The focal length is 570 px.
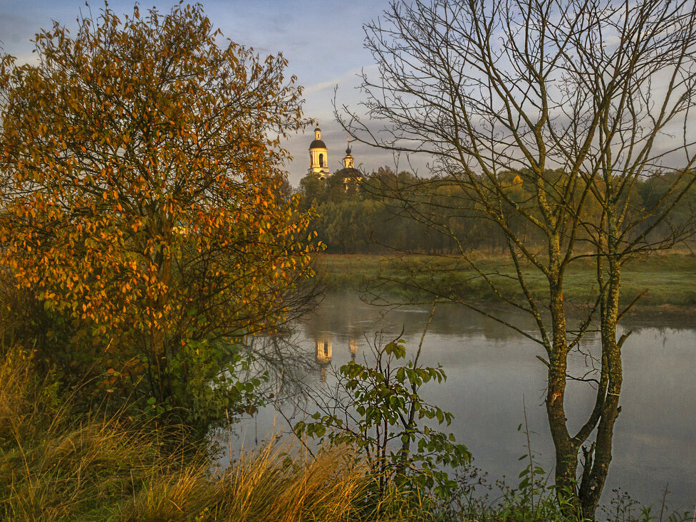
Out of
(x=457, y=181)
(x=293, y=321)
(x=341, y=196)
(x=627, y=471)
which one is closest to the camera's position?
(x=457, y=181)

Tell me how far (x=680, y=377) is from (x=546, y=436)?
493 centimetres

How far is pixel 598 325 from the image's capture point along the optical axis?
19.5 metres

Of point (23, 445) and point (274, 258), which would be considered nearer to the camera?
point (23, 445)

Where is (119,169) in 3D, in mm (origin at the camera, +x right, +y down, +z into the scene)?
(-2307, -926, 5721)

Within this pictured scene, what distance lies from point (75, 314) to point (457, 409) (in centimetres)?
684

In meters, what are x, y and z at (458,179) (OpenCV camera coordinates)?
(1.20, -0.88, 6.22)

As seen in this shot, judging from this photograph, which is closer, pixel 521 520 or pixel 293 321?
pixel 521 520

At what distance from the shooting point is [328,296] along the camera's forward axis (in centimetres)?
2734

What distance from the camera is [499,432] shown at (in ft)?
30.8

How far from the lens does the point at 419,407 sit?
4548 millimetres

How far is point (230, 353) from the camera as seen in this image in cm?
1069

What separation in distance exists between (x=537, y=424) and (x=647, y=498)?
3.07 meters

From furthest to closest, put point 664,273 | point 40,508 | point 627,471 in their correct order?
point 664,273 > point 627,471 > point 40,508

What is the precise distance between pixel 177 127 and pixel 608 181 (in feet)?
14.2

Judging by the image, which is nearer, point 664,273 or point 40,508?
point 40,508

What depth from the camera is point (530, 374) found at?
13.1 m

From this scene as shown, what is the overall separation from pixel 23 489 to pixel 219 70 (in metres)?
4.75

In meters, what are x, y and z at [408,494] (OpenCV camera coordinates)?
(0.46, 1.78, 4.32)

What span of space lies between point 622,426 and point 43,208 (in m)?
9.66

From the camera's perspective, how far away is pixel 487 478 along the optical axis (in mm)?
7722

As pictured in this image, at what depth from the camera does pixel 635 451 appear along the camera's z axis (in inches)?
355

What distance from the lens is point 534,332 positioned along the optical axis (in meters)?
17.9
